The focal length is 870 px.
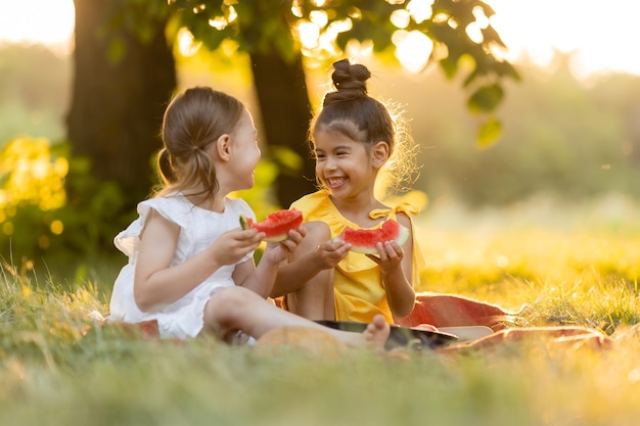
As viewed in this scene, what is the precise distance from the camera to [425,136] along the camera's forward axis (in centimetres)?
3334

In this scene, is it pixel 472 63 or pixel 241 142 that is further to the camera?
pixel 472 63

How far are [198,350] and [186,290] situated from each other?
0.78 metres

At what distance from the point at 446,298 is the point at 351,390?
2584 mm

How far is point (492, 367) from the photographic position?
295cm

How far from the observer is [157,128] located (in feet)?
27.0

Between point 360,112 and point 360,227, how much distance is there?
582mm

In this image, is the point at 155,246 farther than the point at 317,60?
No

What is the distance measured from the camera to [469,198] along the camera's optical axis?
1261 inches

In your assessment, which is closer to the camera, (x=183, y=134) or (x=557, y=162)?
(x=183, y=134)

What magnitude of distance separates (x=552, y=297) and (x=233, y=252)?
2014 mm

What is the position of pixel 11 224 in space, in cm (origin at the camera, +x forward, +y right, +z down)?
(796, -282, 10)

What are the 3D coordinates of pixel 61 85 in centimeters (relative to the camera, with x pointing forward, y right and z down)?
(3216, -954, -472)

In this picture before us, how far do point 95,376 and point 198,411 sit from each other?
539 mm

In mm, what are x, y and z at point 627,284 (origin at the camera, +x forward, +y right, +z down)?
(6383, 2254, 525)

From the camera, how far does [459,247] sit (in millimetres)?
11156

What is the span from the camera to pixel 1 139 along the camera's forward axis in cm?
2434

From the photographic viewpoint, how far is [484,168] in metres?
32.5

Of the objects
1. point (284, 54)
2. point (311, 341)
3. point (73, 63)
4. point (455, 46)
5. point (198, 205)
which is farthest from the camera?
point (73, 63)

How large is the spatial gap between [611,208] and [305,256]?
13.9 meters

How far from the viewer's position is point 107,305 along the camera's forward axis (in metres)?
4.70

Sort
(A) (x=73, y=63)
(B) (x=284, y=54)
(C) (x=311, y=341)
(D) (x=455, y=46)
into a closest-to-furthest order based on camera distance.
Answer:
(C) (x=311, y=341)
(D) (x=455, y=46)
(B) (x=284, y=54)
(A) (x=73, y=63)

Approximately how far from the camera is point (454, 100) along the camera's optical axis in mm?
32438
